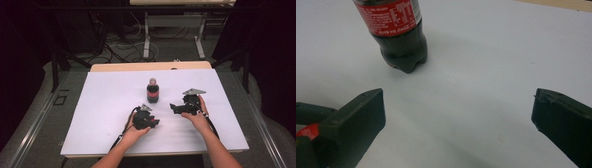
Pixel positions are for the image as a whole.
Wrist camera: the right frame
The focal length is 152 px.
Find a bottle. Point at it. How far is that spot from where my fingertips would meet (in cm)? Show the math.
Where the fingertips would meet: at (455, 92), depth ≈ 11.2 cm
Bottle: at (400, 34), depth ≈ 15.6 cm
Ahead = object depth − fingertip depth = 15.6 − 11.2 = 4.4 cm
Right of the fingertips ≈ -5.3 cm
Down from the fingertips ≈ -5.7 cm
Total distance = √(ahead² + right² + down²) = √(4.4² + (-5.3)² + (-5.7)²) = 8.9 cm
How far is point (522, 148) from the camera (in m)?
0.140
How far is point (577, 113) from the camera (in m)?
0.064
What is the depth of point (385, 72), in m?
0.212
